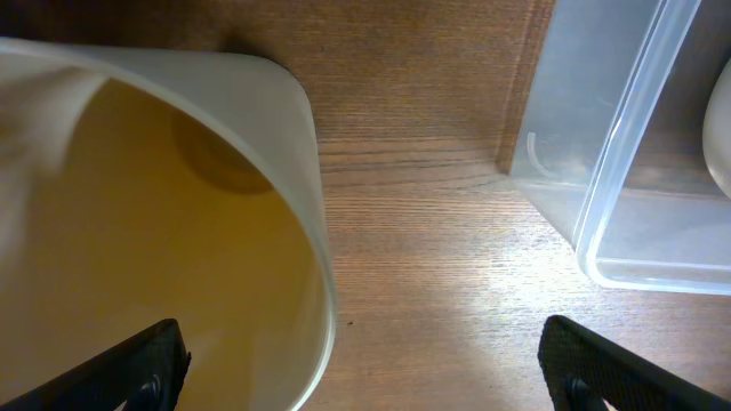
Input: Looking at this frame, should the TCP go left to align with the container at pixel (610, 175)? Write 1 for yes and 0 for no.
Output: 0
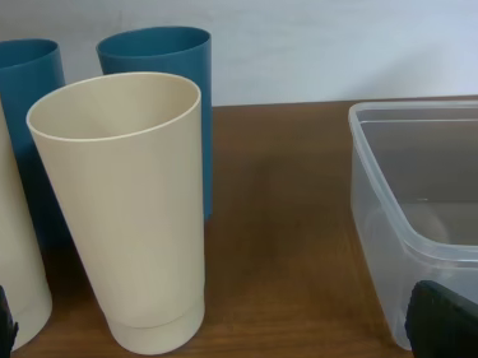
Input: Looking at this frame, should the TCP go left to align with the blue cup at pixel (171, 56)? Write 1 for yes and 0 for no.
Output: 1
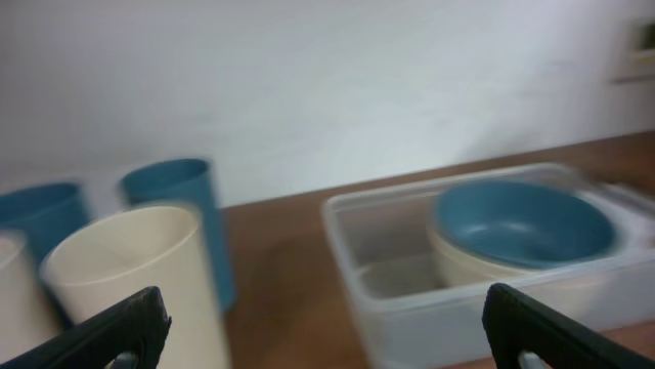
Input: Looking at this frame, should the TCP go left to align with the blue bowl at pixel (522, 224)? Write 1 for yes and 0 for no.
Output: 0
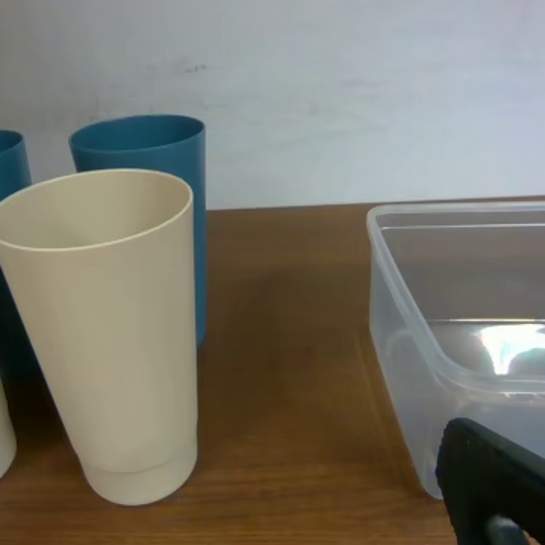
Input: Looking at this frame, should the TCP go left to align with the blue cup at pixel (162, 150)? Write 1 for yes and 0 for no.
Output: 1
